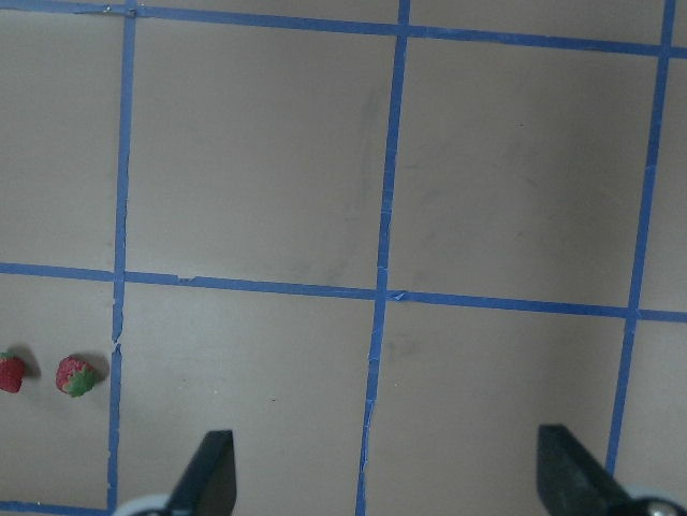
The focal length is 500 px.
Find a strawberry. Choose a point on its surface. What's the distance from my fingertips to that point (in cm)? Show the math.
Where the fingertips would meet: pixel (382, 439), depth ≈ 16.0 cm
Strawberry: pixel (75, 378), depth ≈ 44.6 cm
Forward = object depth − fingertip depth = 44.6 − 16.0 = 28.6 cm
Right of the fingertips ≈ -25.4 cm
Down from the fingertips ≈ 4.9 cm
Straight-line distance = √(forward² + right² + down²) = √(28.6² + (-25.4)² + 4.9²) = 38.6 cm
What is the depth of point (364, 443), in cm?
48.1
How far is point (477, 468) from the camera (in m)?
0.48
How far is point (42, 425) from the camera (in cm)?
47.8
